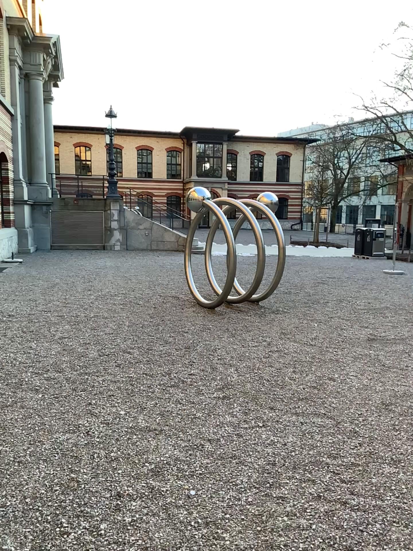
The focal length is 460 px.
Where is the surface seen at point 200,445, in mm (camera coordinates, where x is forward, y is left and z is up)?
(3252, 40, -1257)

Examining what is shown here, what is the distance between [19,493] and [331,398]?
8.83 ft

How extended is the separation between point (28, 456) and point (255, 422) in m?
1.71

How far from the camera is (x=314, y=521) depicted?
247 cm

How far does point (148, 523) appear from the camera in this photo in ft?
7.96

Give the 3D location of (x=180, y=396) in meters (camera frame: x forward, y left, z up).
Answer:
(4.12, 0.23, -1.14)

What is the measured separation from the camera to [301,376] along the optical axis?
4645 mm

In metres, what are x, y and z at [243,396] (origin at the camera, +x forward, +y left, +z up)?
(4.17, -0.34, -1.16)

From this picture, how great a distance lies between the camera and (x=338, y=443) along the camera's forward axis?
3.34 metres

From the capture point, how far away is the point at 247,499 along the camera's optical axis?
2656mm

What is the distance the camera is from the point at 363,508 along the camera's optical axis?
2590 millimetres

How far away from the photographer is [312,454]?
3.18 m

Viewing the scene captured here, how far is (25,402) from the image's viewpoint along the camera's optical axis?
12.7 ft

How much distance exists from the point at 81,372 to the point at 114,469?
5.90ft

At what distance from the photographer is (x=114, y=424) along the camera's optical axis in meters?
3.53
